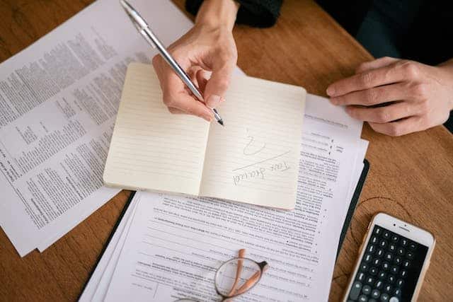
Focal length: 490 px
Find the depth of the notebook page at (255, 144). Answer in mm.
~500 millimetres
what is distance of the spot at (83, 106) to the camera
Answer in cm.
~51.5 centimetres
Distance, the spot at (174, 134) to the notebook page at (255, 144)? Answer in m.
~0.083 metres
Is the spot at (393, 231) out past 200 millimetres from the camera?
Yes
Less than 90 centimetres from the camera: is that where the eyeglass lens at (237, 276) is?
Yes
